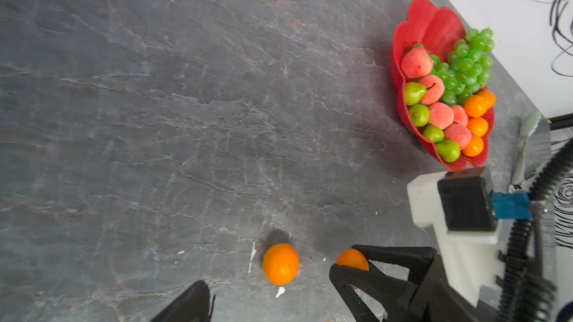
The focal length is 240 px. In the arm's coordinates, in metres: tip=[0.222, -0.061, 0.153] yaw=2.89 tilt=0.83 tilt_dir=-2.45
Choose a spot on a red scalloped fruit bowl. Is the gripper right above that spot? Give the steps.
Red scalloped fruit bowl: pixel (432, 27)
Going straight down, the gripper lands at: (234, 239)
Gap right in the image: about 0.292 m
Gap up in the image: about 0.293 m
Image right, in the arm's axes = (cos(yaw), sin(yaw)) = (cos(2.89), sin(2.89)) = (-0.969, 0.249)
Image up, in the arm's axes = (-sin(yaw), cos(yaw)) = (-0.249, -0.969)
Move = gap right * image right + gap up * image up = 0.292 * (-0.969, 0.249) + 0.293 * (-0.249, -0.969) = (-0.356, -0.211) m
Goal = tip + move = (0.222, -0.061) + (-0.356, -0.211) = (-0.134, -0.272) m
Distance to move = sqrt((-0.356)^2 + (-0.211)^2) = 0.414 m
Lined up (within 0.02 m)? 0.414 >= 0.02, so no
